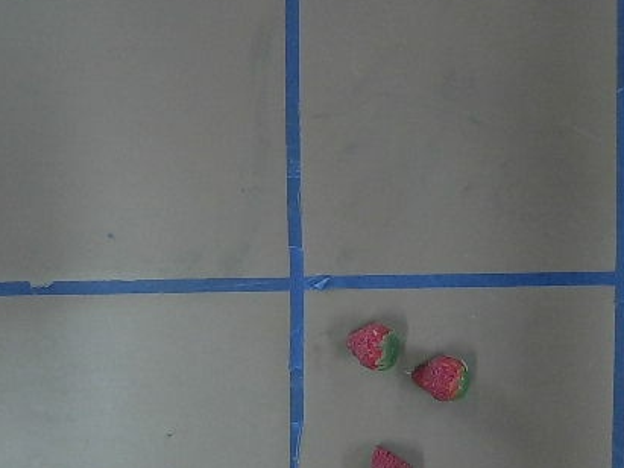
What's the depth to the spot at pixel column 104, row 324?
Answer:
I'd estimate 49.9 cm.
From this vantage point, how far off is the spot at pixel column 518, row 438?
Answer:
I'd say 52.0 cm.
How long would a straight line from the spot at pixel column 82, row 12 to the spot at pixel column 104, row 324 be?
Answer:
My estimate is 22.0 cm.
